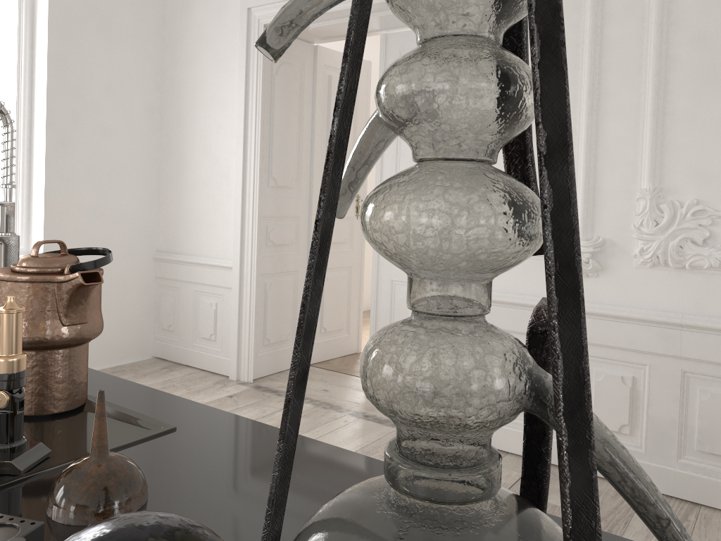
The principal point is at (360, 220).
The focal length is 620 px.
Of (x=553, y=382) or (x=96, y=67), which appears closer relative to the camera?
(x=553, y=382)

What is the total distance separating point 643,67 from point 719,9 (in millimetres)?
365

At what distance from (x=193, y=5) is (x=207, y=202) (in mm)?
1445

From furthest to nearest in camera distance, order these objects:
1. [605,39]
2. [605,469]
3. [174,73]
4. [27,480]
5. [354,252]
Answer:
1. [354,252]
2. [174,73]
3. [605,39]
4. [27,480]
5. [605,469]

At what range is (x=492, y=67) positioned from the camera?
12.4 inches

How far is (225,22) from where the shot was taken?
14.3ft

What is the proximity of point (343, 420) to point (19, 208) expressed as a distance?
8.29 feet

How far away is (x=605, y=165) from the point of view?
9.54 feet

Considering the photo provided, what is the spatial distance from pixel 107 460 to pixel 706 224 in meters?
2.64

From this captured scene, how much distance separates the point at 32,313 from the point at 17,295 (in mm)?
35

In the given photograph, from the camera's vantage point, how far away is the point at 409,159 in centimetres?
415

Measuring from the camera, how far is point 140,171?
4643 mm

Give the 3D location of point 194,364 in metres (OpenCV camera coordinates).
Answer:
(-1.21, 1.05, 4.52)

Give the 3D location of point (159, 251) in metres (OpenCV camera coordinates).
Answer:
(-1.55, 0.24, 4.79)

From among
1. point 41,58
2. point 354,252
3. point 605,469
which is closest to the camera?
point 605,469

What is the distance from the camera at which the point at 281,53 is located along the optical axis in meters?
0.34

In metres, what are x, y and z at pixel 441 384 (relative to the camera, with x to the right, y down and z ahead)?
(0.04, 0.08, 0.32)

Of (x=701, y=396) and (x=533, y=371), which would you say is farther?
(x=701, y=396)

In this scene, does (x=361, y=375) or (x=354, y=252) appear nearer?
(x=361, y=375)

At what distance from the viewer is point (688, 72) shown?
8.89ft

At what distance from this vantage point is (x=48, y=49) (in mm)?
4032

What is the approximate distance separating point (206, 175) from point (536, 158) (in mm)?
2415

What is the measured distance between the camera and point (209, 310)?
4436mm
